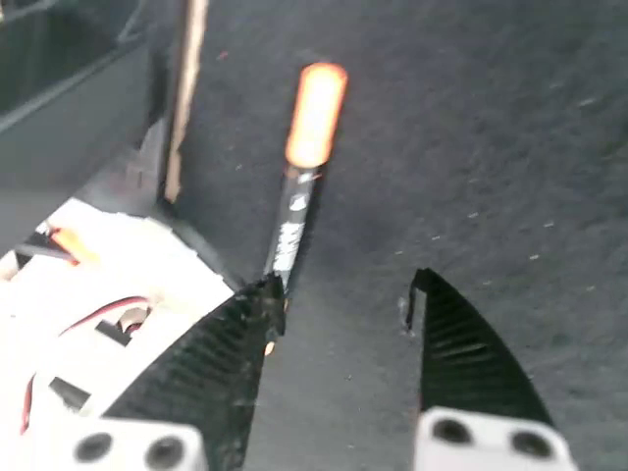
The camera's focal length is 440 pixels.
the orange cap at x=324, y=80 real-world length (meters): 0.030
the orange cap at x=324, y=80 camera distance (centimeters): 11.3
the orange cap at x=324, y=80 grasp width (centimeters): 1.2
